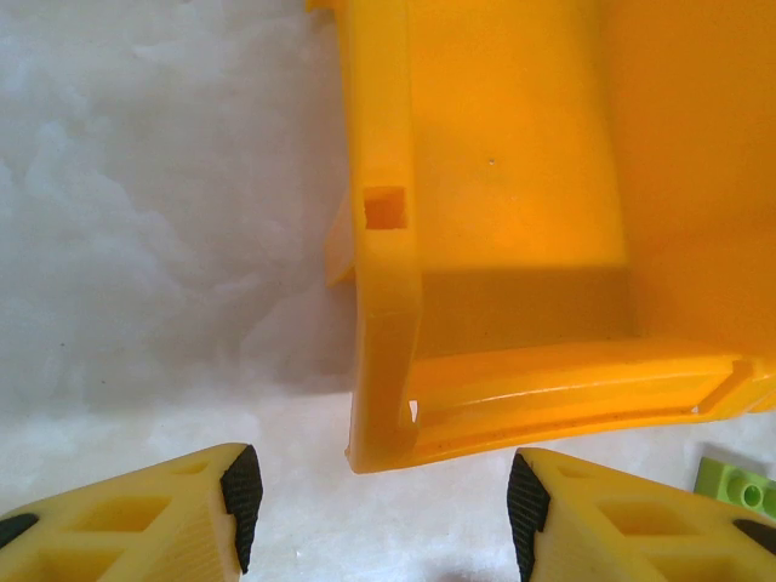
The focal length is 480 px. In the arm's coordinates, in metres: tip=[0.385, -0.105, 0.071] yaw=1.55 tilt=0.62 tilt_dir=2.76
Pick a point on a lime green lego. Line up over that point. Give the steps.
Lime green lego: at (729, 484)
Spot straight below the gripper: (364, 450)
Error right in the image ≈ 0.137 m
Error up in the image ≈ -0.023 m
Image right, in the arm's axes = (cos(yaw), sin(yaw)) = (cos(1.55), sin(1.55)) = (0.021, 1.000)
Image up, in the arm's axes = (-sin(yaw), cos(yaw)) = (-1.000, 0.021)
Move = error right * image right + error up * image up = 0.137 * (0.021, 1.000) + (-0.023) * (-1.000, 0.021) = (0.026, 0.137) m
Goal = tip + move = (0.385, -0.105) + (0.026, 0.137) = (0.411, 0.032) m
Distance to move = sqrt(0.026^2 + 0.137^2) = 0.139 m
Lined up before moving (within 0.02 m)? 0.139 >= 0.02, so no
